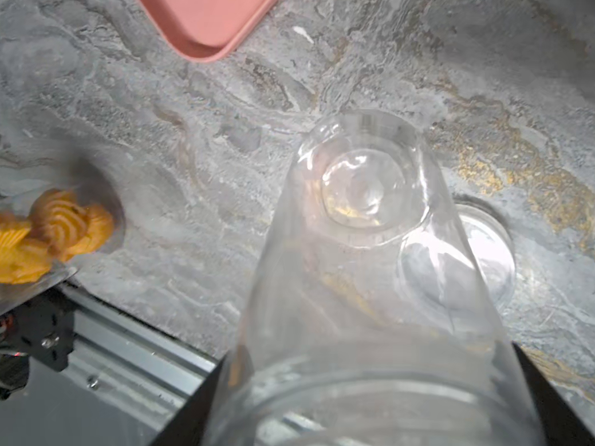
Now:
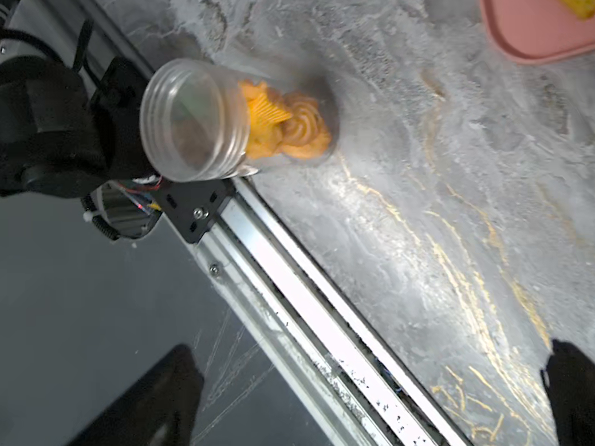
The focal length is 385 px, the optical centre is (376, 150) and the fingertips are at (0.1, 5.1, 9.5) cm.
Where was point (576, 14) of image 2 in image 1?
out of view
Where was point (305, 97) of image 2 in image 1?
[59, 193]
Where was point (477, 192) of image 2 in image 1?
[251, 202]
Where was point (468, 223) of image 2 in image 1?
[259, 236]
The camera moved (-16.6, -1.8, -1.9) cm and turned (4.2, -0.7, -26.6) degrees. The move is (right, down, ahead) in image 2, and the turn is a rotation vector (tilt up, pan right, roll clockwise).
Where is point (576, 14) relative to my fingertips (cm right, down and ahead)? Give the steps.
Same point in image 1: out of view, so can't triangulate
Depth ~ 25.0 cm
Right of the camera ~ 13.1 cm
Down from the camera ~ -8.3 cm
Offset = (right, down, depth) - fingertips = (13.1, -8.3, 25.0) - (0.1, 5.1, 9.5) = (13.0, -13.4, 15.5) cm
Between the fingers? no
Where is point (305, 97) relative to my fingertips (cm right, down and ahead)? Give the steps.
Same point in image 1: (59, 193)
Lens distortion: small
Without the rotation = (59, 193) rotated by (-4.2, 0.7, 26.6) degrees = (75, 76)
Parallax in x = 75 - 305 = -230 px
Pixels from centre = 75 - 376 = -301 px
Depth = (focal length * move right - pixels from centre * move ahead) / parallax = (385 * (-16.6) - (-301) * (-1.9)) / (-230) = (-6391 - 571.9) / (-230) = -6962.9 / (-230) = 30.3 cm
Right of the camera ~ -5.6 cm
Down from the camera ~ -3.9 cm
Offset = (right, down, depth) - fingertips = (-5.6, -3.9, 30.3) - (0.1, 5.1, 9.5) = (-5.7, -9.0, 20.8) cm
Between the fingers? no
